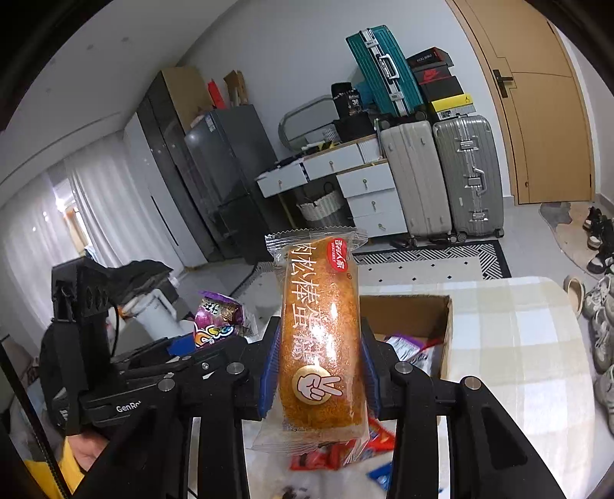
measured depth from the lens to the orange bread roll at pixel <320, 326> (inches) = 4.0
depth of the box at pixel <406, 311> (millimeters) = 369
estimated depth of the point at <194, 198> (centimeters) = 260.1
